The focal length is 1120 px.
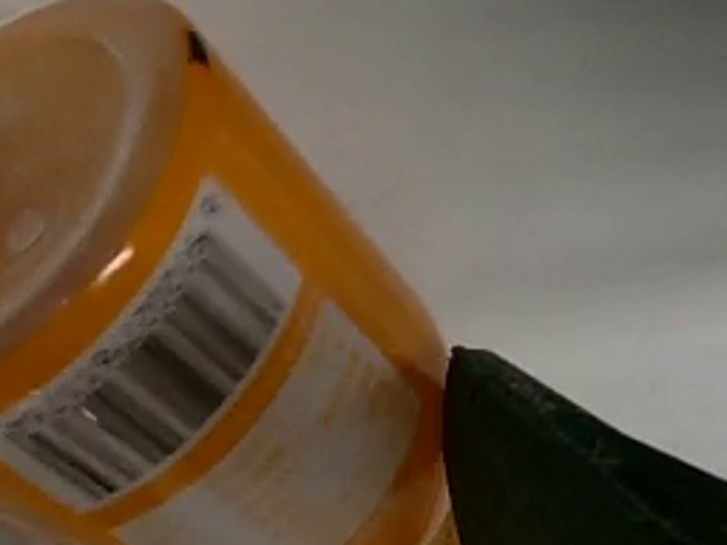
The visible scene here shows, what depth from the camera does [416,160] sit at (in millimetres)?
207

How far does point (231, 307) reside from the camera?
0.113 meters

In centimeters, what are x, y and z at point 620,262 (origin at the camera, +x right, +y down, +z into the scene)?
(5.2, -0.2, 24.1)

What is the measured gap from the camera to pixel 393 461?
0.141 metres

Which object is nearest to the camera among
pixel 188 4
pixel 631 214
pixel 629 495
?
pixel 629 495

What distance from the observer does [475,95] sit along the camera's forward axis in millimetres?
210

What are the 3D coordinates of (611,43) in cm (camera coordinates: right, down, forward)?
(4.7, -4.4, 22.4)

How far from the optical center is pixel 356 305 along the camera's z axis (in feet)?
0.429

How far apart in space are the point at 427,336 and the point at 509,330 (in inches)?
3.26

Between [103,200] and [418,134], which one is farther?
[418,134]

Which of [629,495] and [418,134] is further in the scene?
[418,134]

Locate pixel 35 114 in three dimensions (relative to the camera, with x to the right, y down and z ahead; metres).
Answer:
(-0.038, -0.019, 0.127)

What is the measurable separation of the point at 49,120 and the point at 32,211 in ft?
0.046

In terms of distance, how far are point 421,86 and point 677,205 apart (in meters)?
0.071

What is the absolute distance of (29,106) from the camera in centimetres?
12.8

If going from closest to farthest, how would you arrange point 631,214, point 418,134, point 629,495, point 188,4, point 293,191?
point 629,495 → point 293,191 → point 188,4 → point 418,134 → point 631,214

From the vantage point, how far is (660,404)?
0.261m

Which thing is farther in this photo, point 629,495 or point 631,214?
point 631,214

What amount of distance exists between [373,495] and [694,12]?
0.451 ft

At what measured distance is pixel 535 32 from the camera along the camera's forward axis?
213mm

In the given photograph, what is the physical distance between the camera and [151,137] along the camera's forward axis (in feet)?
0.363

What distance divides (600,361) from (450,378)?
0.349 feet
